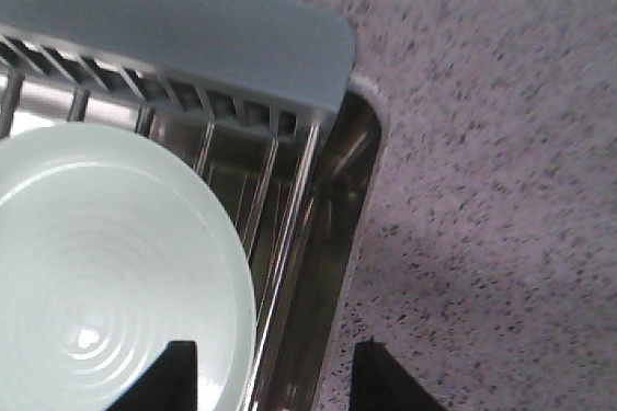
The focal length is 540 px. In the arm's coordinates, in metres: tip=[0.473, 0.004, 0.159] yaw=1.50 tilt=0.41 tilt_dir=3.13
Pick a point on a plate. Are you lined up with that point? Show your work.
Plate: at (82, 249)
Where the gripper would land: (279, 325)
Gap right in the image ~ -0.096 m
Gap up in the image ~ 0.032 m
Image right, in the arm's axes = (cos(yaw), sin(yaw)) = (cos(1.50), sin(1.50)) = (0.071, 0.997)
Image up, in the arm's axes = (-sin(yaw), cos(yaw)) = (-0.997, 0.071)
Move = gap right * image right + gap up * image up = -0.096 * (0.071, 0.997) + 0.032 * (-0.997, 0.071) = (-0.039, -0.093) m
Target = tip + move = (0.473, 0.004) + (-0.039, -0.093) = (0.434, -0.089) m
Length of the move = sqrt((-0.039)**2 + (-0.093)**2) = 0.101 m
Lined up (within 0.02 m)? 0.101 >= 0.02, so no
